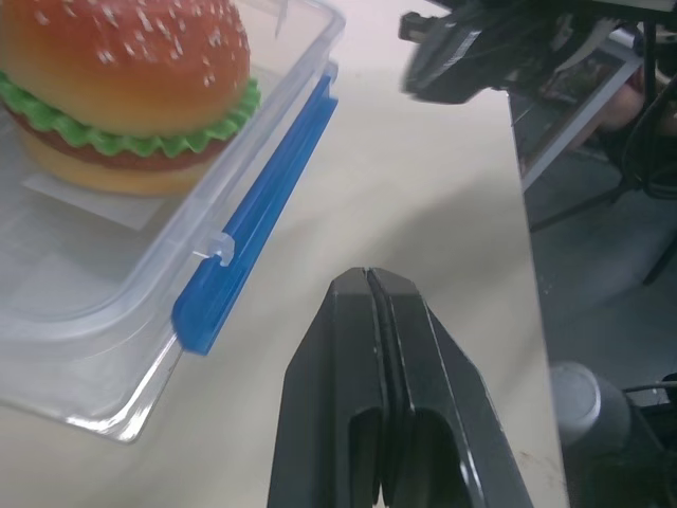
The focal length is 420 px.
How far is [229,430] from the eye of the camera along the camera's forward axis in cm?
14.6

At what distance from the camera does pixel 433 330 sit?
0.233 ft

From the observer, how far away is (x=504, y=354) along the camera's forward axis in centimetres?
20.6

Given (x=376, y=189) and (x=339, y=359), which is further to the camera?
(x=376, y=189)

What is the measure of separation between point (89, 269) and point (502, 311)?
0.651ft

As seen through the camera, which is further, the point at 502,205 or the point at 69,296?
the point at 502,205

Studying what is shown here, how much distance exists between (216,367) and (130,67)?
111 millimetres

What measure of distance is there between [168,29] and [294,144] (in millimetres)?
68

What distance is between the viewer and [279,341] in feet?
0.555

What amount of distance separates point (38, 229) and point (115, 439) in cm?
9.6

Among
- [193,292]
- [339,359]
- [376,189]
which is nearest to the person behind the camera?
[339,359]

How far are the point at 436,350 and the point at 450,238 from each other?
0.188m

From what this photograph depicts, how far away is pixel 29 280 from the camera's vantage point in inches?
6.23

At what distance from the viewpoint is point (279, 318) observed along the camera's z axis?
0.176 m

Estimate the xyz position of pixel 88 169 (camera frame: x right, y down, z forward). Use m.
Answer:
(-0.104, -0.036, 0.173)

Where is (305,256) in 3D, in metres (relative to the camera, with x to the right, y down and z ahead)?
(-0.016, 0.001, 0.203)

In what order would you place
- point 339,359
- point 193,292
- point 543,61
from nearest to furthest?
point 339,359, point 193,292, point 543,61

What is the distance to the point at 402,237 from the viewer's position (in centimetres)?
23.5

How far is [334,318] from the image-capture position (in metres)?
0.070

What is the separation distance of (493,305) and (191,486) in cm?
16.6

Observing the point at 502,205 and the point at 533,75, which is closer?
the point at 533,75

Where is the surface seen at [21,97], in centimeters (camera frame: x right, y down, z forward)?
(-11.8, -5.9, 15.4)

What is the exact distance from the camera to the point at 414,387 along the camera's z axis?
0.198 feet
